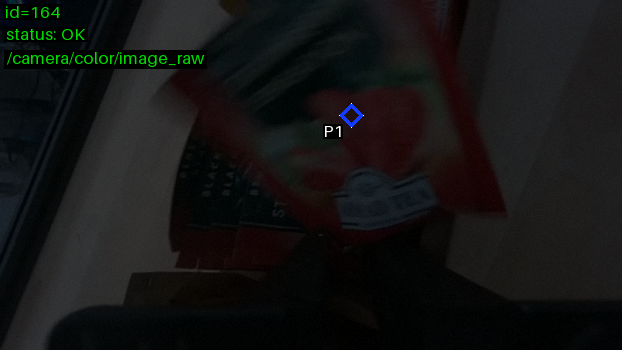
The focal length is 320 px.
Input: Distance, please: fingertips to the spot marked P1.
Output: 4.5 cm.
